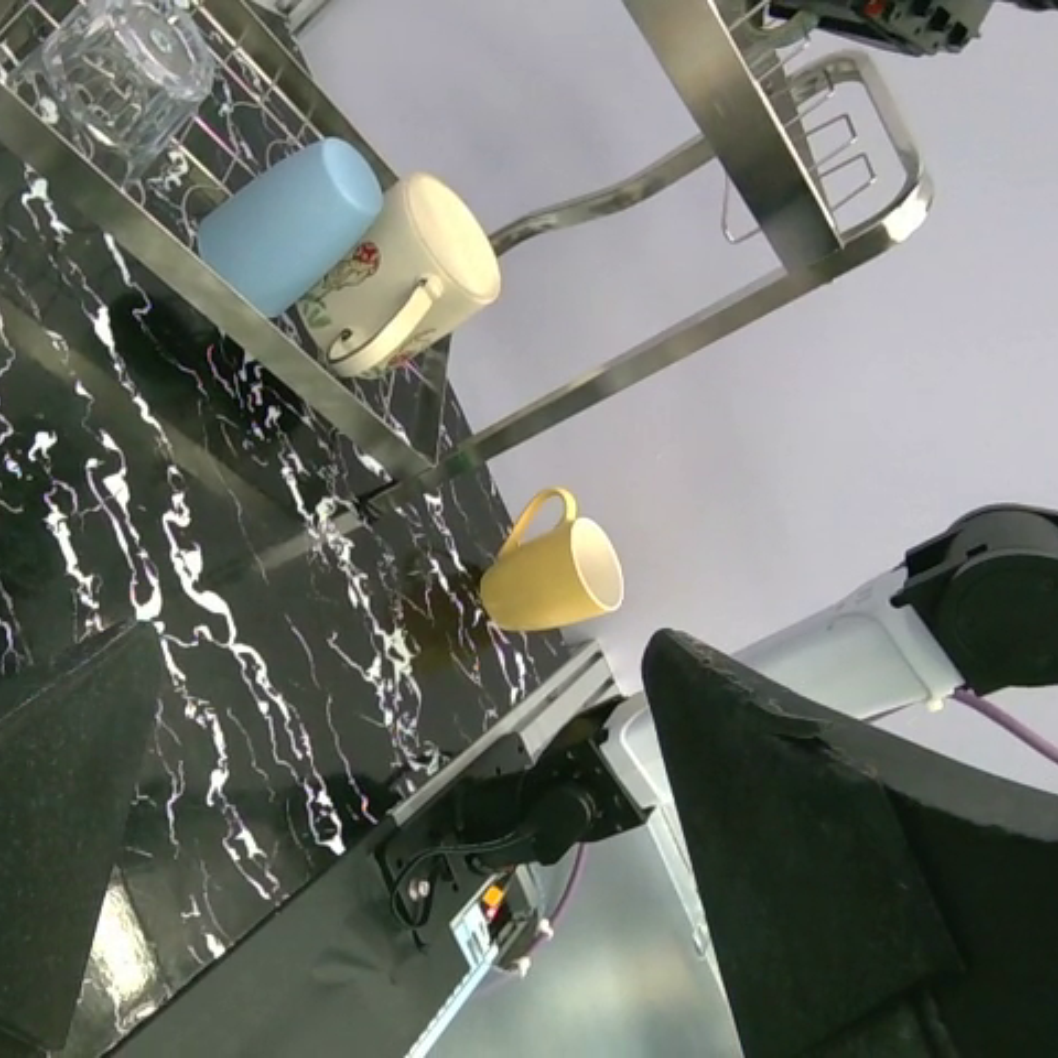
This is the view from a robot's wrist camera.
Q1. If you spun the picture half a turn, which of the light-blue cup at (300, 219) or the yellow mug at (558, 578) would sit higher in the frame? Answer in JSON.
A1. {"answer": "the yellow mug"}

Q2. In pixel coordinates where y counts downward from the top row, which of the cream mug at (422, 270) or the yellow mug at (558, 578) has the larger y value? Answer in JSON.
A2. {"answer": "the yellow mug"}

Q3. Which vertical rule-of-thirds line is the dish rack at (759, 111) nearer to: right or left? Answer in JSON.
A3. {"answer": "right"}

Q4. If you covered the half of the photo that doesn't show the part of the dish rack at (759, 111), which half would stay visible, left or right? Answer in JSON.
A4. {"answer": "right"}

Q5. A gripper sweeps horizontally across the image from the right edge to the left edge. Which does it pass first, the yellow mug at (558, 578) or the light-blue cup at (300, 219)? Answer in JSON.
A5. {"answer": "the yellow mug"}

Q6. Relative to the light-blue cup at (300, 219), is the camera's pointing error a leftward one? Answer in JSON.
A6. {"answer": "no"}

